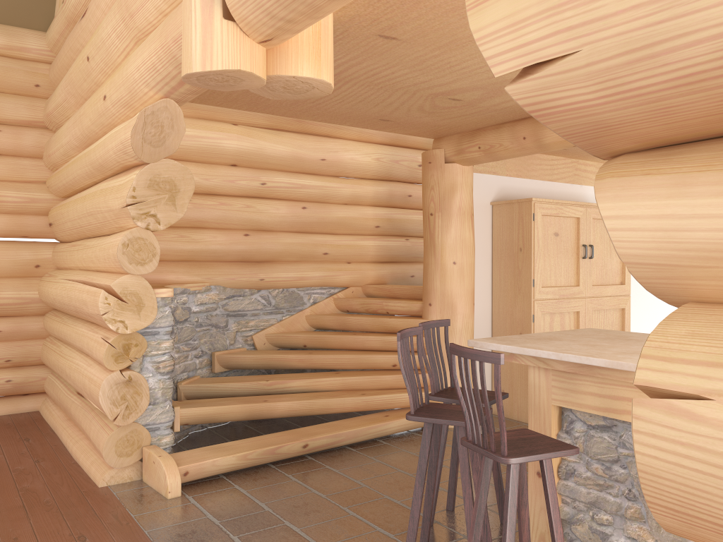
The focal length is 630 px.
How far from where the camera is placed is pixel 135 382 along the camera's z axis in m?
4.86

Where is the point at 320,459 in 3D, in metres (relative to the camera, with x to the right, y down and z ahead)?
(-0.35, 1.64, 5.47)

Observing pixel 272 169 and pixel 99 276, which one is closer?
pixel 99 276

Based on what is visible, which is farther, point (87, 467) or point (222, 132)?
point (222, 132)

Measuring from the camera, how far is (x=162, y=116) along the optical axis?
4066 mm

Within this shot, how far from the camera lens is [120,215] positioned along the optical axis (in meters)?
4.80

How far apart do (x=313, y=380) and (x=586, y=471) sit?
3.35 m

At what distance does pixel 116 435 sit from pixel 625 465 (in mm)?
3631

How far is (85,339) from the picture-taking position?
5364 millimetres

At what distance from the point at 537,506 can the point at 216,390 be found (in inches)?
136

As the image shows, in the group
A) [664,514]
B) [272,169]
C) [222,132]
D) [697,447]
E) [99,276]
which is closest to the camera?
[697,447]

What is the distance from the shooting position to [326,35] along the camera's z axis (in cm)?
321

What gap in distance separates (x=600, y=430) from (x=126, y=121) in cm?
365

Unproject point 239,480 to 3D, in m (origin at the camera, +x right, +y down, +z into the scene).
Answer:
(-0.96, 1.65, 4.93)

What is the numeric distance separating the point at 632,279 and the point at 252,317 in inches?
209

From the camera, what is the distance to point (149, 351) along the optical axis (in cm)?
499

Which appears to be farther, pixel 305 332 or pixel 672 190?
pixel 305 332

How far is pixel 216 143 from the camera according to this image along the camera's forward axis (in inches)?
253

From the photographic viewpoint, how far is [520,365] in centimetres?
677

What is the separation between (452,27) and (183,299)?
3846 millimetres

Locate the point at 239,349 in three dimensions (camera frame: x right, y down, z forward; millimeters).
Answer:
(-1313, 849, 6751)

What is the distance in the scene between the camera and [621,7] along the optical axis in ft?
3.71

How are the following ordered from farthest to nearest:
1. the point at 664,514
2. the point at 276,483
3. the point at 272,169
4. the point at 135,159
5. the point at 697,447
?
1. the point at 272,169
2. the point at 276,483
3. the point at 135,159
4. the point at 664,514
5. the point at 697,447
